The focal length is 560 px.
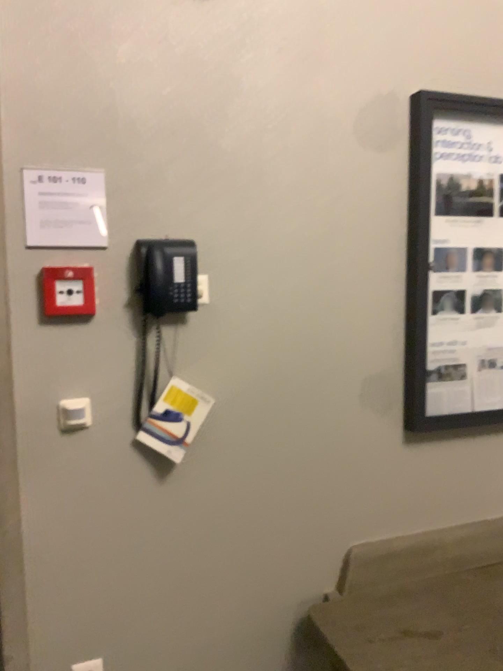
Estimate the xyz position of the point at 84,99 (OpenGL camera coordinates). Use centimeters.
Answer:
(-46, 63, -155)

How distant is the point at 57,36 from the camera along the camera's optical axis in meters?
1.52

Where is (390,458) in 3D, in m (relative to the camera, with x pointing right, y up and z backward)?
(0.49, -0.46, -1.99)

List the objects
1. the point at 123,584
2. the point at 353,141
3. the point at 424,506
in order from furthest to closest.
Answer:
the point at 424,506 > the point at 353,141 > the point at 123,584

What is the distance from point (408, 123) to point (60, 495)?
160 centimetres

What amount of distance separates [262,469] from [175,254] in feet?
2.44

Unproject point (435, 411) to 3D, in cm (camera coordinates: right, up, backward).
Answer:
(66, -30, -203)

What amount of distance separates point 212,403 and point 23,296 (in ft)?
2.07

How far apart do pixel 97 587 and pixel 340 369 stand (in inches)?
39.7

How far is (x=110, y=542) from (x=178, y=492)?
0.79 feet

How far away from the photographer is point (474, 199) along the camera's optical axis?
1.99 meters

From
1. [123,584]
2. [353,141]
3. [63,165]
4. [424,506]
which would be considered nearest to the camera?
[63,165]

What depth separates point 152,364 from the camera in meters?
1.67

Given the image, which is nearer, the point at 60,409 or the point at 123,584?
the point at 60,409

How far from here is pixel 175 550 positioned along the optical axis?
174 cm

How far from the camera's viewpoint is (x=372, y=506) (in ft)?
6.48

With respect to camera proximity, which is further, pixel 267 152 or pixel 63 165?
pixel 267 152

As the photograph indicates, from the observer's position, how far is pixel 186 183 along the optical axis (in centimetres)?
167

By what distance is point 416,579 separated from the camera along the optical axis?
197 cm

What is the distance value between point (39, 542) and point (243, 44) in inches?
62.0

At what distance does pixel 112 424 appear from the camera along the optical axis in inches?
65.0

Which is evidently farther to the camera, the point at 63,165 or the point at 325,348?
the point at 325,348

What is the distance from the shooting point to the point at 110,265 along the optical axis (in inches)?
63.6
